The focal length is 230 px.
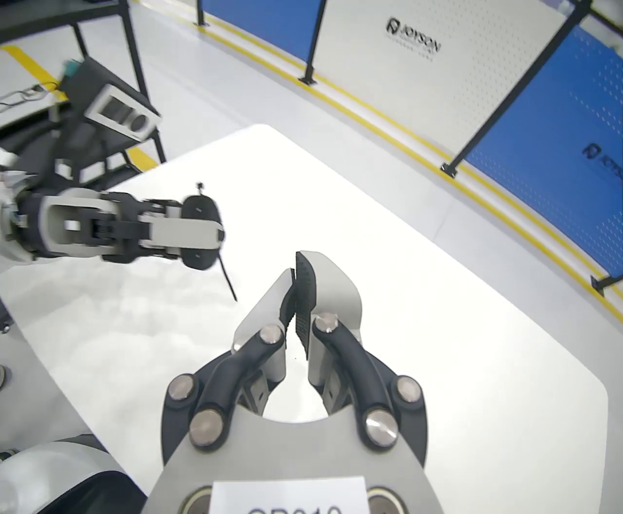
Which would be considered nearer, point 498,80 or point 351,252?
point 351,252

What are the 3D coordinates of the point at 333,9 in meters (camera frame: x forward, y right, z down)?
(1.283, 0.164, -1.391)

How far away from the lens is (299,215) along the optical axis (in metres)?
0.443

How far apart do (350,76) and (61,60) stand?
1.810m

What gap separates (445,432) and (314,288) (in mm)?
375

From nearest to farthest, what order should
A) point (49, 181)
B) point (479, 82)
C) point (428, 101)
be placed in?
point (49, 181) → point (479, 82) → point (428, 101)

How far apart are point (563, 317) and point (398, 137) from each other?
1.495 m

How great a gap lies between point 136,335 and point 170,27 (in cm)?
242.0

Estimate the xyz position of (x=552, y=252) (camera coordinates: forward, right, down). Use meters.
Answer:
(1.502, 1.682, 0.013)

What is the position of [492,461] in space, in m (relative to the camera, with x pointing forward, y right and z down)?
(0.306, 0.266, 0.299)

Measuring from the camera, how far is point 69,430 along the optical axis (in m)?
0.566

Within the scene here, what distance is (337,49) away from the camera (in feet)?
4.641

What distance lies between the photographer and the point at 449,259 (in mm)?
476

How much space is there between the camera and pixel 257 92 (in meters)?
1.525

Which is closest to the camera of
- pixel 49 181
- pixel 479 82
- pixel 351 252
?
pixel 49 181

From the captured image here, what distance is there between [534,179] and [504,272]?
1.994 feet

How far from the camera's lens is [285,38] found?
4.935 ft

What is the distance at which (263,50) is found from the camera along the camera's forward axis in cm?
164.2

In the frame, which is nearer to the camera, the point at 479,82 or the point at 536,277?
the point at 479,82

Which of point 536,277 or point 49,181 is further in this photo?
point 536,277

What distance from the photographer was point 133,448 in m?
0.235

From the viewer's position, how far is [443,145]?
1.474 metres

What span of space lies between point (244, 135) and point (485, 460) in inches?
27.59
